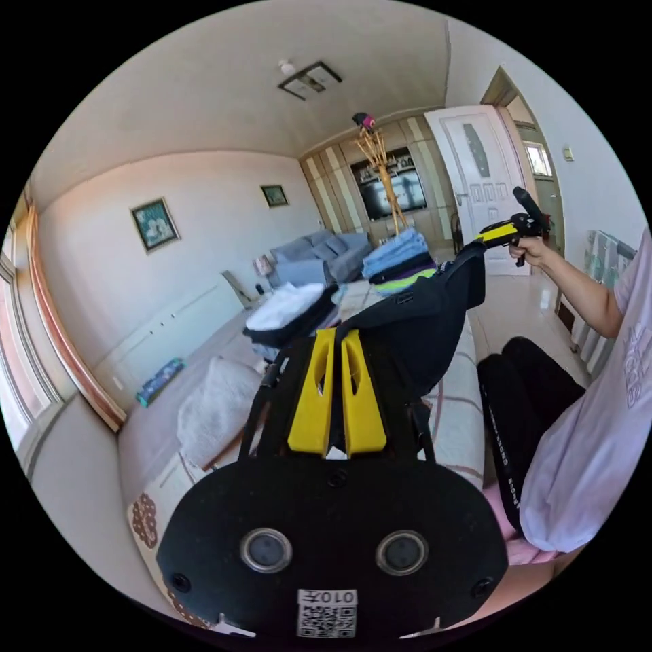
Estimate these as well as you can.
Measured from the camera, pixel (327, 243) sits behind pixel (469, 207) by 2.00 m.
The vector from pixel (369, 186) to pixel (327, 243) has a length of 1.81 m.
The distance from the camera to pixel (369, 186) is 3.69 m.
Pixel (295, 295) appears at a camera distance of 0.95 m.
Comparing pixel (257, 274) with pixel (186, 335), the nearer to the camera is pixel (186, 335).
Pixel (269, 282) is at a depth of 3.10 m.
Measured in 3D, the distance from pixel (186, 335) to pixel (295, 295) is 2.06 m.
